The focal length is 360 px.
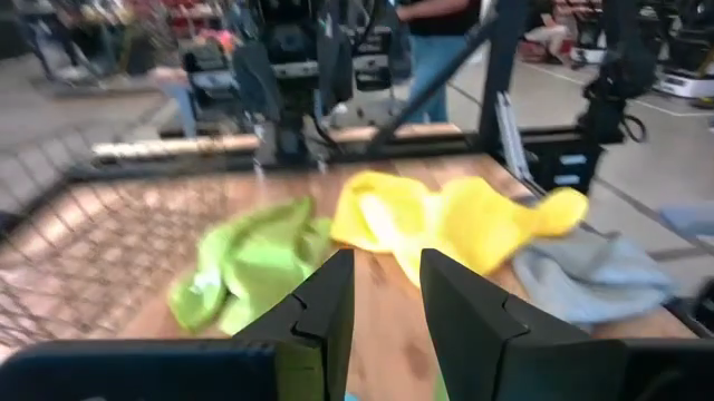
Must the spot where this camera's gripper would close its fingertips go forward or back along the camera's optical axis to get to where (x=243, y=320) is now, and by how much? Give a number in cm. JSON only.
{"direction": "forward", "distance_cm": 23.1}

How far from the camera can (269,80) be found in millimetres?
331

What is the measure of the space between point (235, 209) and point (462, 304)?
1.626ft

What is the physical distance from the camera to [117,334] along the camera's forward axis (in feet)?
1.094

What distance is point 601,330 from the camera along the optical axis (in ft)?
1.049

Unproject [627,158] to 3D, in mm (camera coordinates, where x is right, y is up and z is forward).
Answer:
(1912, 321, 2551)

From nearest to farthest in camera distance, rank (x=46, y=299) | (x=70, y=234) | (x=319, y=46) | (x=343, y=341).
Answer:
1. (x=343, y=341)
2. (x=319, y=46)
3. (x=46, y=299)
4. (x=70, y=234)

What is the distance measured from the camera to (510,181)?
57.9 cm

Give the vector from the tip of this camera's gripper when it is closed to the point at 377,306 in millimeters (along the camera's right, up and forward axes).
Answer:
(8, -84, 249)

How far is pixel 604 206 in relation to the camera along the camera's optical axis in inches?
80.07

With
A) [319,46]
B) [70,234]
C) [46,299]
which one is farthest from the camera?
[70,234]

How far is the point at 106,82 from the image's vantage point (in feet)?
13.711

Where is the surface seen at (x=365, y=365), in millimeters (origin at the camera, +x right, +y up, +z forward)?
(5, -136, 301)

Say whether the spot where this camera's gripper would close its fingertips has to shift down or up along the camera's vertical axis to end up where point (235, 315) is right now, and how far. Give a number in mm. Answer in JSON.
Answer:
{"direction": "down", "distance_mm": 89}

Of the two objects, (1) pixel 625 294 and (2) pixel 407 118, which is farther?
(2) pixel 407 118

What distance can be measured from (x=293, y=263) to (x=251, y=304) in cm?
5.6

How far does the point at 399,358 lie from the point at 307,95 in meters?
0.255

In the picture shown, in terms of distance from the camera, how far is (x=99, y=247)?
45.1cm

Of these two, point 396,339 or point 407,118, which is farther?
point 407,118

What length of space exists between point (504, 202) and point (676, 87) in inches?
170.05

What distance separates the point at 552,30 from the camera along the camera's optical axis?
4.383m

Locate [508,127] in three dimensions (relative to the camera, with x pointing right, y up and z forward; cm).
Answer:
(24.7, 12.6, 59.8)

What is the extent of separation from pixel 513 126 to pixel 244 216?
0.451 metres

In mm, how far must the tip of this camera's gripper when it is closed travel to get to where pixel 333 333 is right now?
47

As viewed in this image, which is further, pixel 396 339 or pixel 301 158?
pixel 301 158

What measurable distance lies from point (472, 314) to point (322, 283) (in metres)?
0.032

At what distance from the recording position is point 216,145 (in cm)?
69.1
